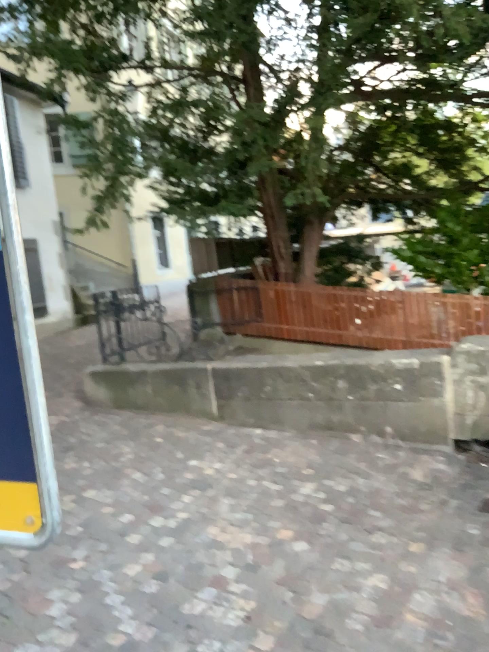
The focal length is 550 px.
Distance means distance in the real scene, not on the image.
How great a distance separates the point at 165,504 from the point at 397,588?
5.43ft

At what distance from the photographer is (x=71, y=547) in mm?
3199

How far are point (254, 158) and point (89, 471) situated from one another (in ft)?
9.52

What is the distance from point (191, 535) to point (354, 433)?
1.87 metres

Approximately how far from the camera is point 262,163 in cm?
466

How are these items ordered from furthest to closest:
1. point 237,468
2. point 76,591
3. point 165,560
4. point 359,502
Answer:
point 237,468 > point 359,502 > point 165,560 > point 76,591

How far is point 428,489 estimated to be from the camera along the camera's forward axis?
141 inches

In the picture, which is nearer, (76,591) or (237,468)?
(76,591)

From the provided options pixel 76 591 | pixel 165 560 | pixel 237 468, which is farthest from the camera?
pixel 237 468

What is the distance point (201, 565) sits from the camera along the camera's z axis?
2.85m

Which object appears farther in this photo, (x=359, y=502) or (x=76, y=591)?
(x=359, y=502)

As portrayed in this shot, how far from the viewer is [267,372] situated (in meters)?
4.89

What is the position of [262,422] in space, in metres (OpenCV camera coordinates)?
(0.17, 0.94, 4.97)

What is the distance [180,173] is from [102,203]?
2.41ft

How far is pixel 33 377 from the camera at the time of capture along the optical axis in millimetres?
922

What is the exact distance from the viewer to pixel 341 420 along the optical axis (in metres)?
4.60

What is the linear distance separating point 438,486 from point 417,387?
868 mm

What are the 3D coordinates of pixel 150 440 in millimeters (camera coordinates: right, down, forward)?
(-835, 1092, 4922)

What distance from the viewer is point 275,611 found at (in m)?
2.42

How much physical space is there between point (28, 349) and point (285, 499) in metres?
2.98

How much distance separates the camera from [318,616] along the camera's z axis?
7.72 ft

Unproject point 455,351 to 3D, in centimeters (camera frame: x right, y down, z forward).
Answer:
(159, 24, 411)
